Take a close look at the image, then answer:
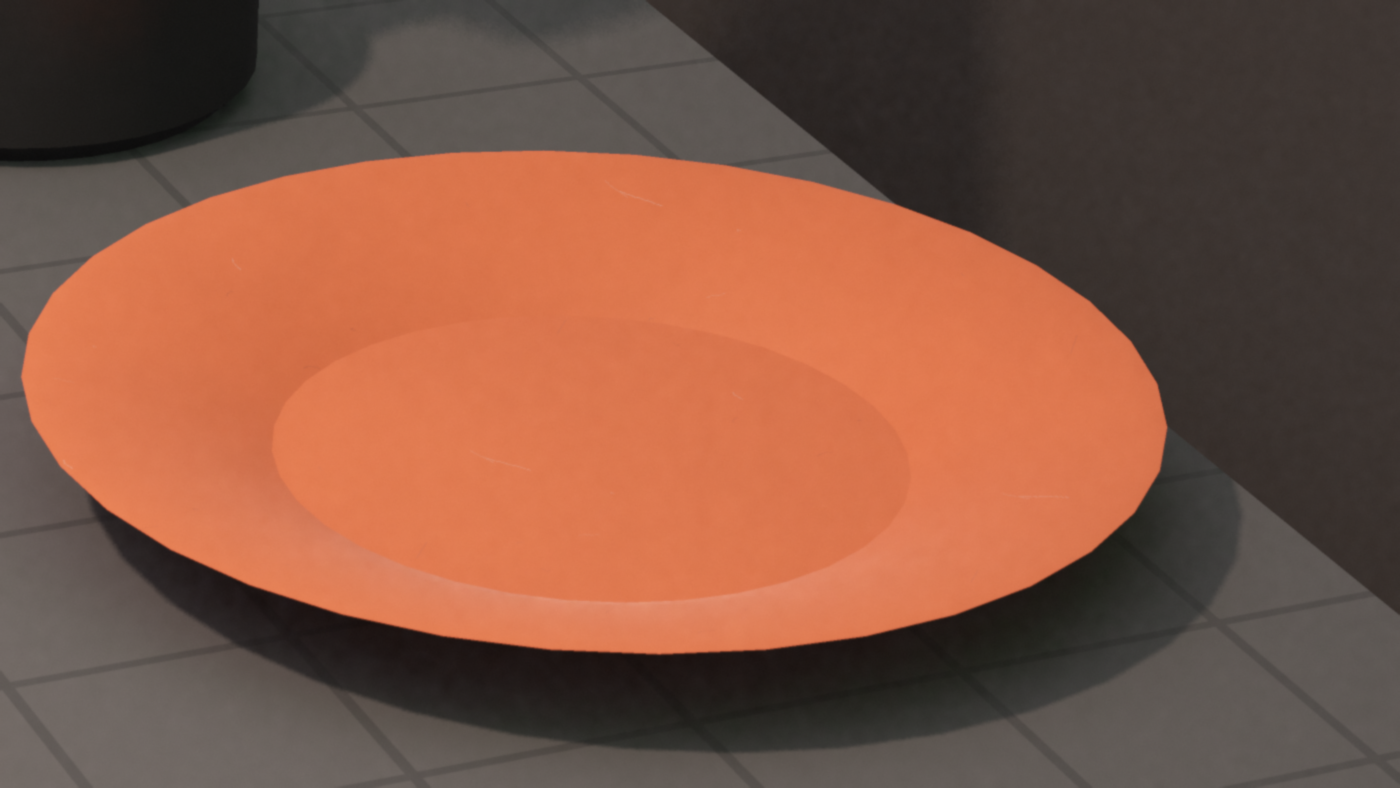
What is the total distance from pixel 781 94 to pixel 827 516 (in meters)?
0.35

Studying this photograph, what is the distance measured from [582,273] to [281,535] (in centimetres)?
10.5

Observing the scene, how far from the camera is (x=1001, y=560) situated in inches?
31.41

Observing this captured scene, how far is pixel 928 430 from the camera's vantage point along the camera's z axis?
85.1 cm

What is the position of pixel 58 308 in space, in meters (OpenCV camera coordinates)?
(-0.093, -0.012, 0.847)

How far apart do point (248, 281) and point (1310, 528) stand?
226 mm

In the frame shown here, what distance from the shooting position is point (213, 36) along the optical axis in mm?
938

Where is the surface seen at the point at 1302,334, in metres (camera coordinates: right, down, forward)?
(0.103, -0.010, 1.003)

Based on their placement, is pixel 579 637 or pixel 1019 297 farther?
pixel 1019 297

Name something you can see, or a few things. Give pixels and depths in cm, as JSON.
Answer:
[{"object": "plate", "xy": [594, 402], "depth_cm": 85.7}]

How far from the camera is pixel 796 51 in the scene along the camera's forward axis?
3.798 feet

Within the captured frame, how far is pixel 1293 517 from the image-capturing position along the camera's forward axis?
1.01m

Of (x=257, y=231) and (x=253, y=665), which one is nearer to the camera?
(x=253, y=665)

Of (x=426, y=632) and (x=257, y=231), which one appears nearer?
(x=426, y=632)

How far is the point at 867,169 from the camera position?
1.14 meters

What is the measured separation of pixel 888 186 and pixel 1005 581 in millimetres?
349

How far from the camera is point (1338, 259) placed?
989 mm

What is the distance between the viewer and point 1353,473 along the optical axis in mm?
995
